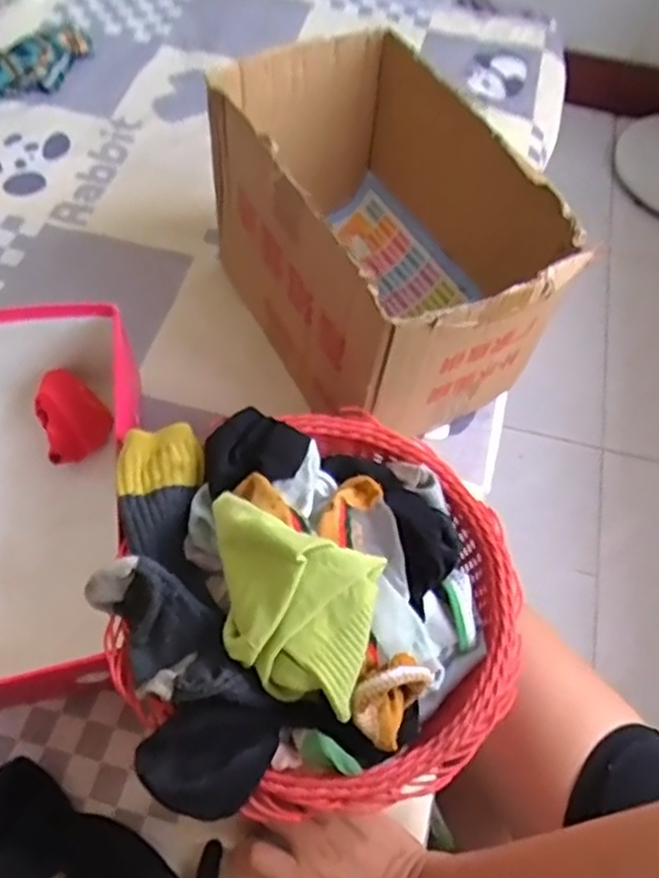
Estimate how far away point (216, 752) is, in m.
0.41
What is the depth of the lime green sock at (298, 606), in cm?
43.0
